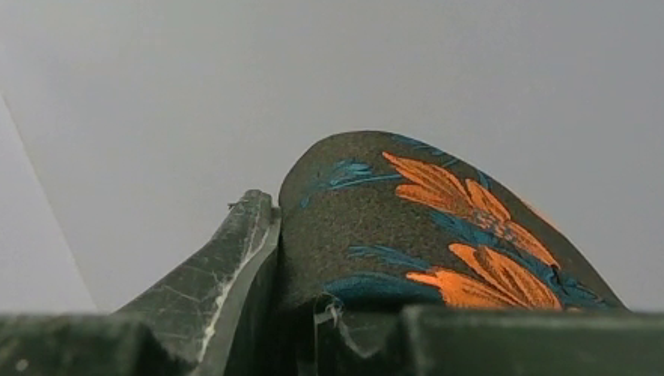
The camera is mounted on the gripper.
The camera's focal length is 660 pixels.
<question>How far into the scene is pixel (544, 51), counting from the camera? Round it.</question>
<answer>22 in</answer>
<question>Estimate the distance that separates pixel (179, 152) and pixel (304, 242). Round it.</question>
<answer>25 in</answer>
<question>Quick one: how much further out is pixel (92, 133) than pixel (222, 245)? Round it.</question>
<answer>25 in</answer>
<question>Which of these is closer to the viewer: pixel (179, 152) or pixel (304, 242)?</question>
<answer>pixel (304, 242)</answer>
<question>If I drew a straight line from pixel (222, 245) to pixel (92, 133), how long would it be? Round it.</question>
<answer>28 in</answer>
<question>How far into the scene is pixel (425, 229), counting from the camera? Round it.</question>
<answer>4 in</answer>
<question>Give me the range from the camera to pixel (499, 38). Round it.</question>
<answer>23 in</answer>
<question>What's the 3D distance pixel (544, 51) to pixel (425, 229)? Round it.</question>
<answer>20 in</answer>
